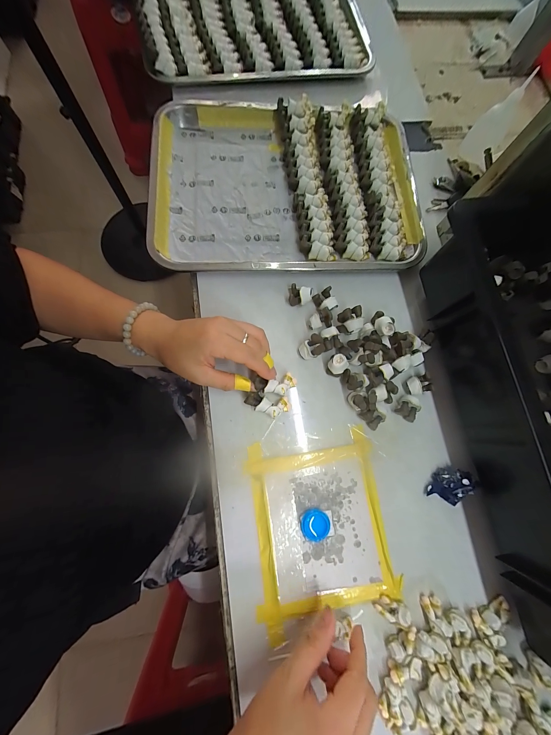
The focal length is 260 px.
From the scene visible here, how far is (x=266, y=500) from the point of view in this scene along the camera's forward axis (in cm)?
27.1

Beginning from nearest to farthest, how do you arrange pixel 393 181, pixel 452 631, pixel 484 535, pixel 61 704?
pixel 452 631, pixel 484 535, pixel 393 181, pixel 61 704

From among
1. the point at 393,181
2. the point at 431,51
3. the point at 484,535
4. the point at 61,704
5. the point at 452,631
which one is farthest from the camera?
the point at 61,704

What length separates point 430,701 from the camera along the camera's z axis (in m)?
0.235

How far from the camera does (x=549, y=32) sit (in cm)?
41.8

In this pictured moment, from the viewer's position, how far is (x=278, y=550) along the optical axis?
0.261m

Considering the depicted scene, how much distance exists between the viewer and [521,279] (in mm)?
319

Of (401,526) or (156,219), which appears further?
(156,219)

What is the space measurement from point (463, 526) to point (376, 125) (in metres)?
0.534

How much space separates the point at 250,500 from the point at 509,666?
0.298 metres

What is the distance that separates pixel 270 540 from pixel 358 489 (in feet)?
0.348

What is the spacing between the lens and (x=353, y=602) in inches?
10.11

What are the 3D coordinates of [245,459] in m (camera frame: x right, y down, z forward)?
(-0.033, 0.101, 0.282)

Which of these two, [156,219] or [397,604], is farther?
[156,219]

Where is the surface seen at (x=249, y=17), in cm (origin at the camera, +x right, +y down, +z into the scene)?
(-4.1, -56.1, 41.4)

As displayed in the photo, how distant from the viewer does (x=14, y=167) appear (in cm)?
129.9

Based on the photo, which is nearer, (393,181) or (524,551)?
(524,551)

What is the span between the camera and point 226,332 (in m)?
0.242

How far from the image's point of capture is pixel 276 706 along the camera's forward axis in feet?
0.628

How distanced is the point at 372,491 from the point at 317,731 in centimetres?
17.3

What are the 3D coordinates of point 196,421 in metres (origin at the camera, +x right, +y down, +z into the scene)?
(-0.135, 0.093, 0.441)

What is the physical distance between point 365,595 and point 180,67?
73.2 centimetres

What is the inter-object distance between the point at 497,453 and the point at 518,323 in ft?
0.526
